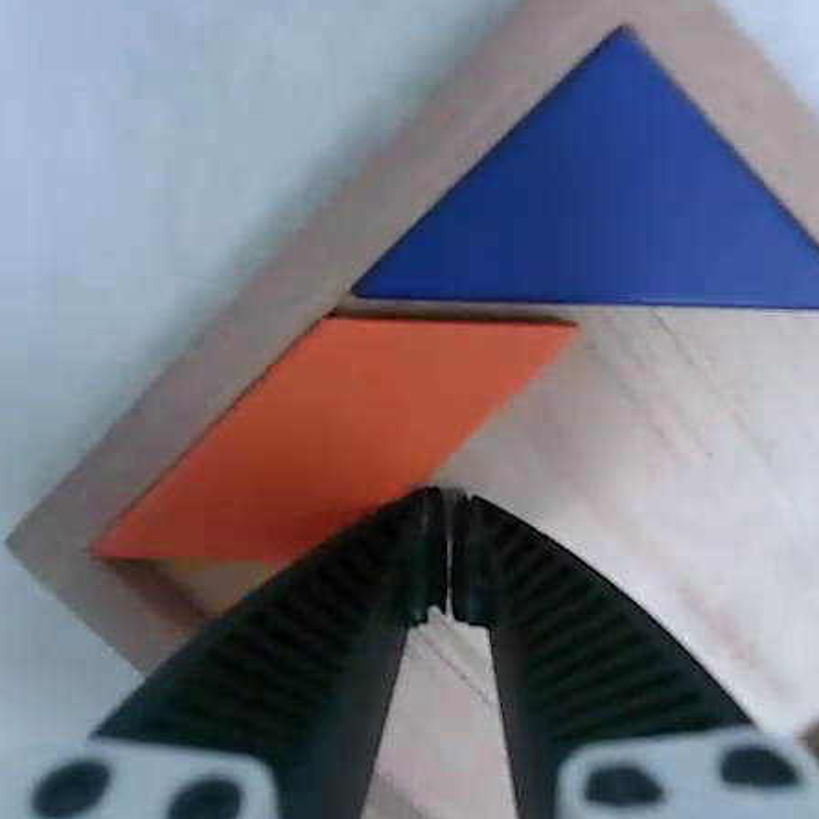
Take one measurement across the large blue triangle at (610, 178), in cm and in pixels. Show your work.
Physical span ≈ 3.7 cm
Endpoints: (608, 302), (613, 33)
Span in pixels = √((613 − 608)² + (302 − 33)²) = 269 px
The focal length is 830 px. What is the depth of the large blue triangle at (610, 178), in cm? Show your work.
Distance from the camera = focal length × physical span ÷ span in pixels = 830 × 3.7 ÷ 269 = 11.4 cm
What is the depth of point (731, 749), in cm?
7.6
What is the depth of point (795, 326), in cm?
12.7
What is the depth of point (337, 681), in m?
0.090
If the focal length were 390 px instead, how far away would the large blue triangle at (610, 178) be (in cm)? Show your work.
Distance from the camera = focal length × physical span ÷ span in pixels = 390 × 3.7 ÷ 269 = 5.4 cm
